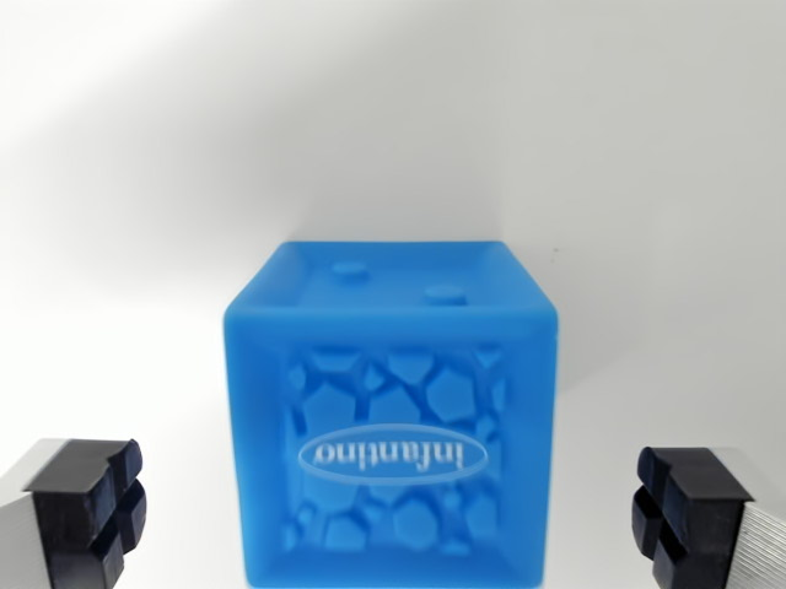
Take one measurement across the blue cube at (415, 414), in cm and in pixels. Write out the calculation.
True size ≈ 5.4 cm
Opposite edges: (232, 414), (552, 414)
Size in pixels = 552 - 232 = 320 px
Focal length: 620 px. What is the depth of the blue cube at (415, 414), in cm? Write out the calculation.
Distance = focal length · true size / size in pixels = 620 · 5.4 / 320 = 10.5 cm
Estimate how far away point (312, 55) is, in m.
0.135
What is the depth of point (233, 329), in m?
0.099
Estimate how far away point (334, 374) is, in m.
0.104
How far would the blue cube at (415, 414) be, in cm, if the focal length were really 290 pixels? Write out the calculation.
Distance = focal length · true size / size in pixels = 290 · 5.4 / 320 = 4.9 cm
